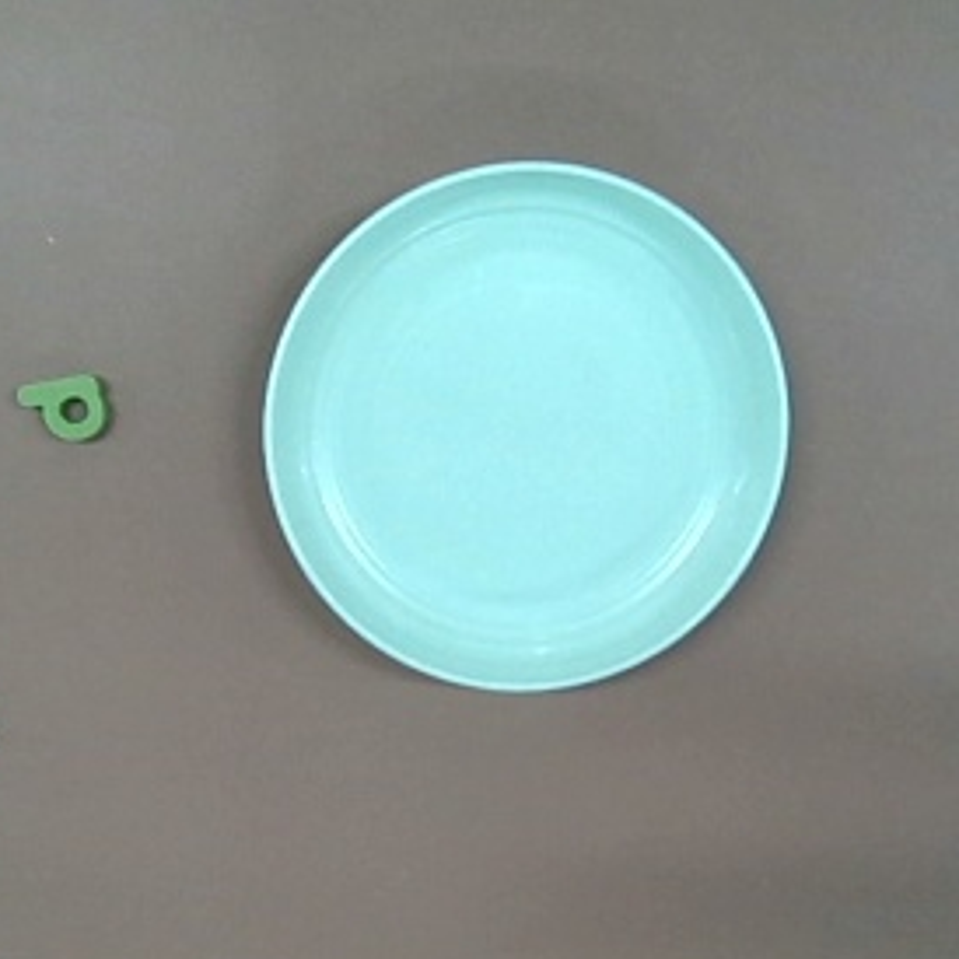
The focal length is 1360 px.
Hey, how wide's the blue plate at (523, 414)?
(A) 19.7 centimetres (B) 14.0 centimetres (C) 10.0 centimetres
Answer: A
The blue plate at (523, 414) is how far from the camera?
(A) 53.3 centimetres (B) 24.8 centimetres
Answer: A
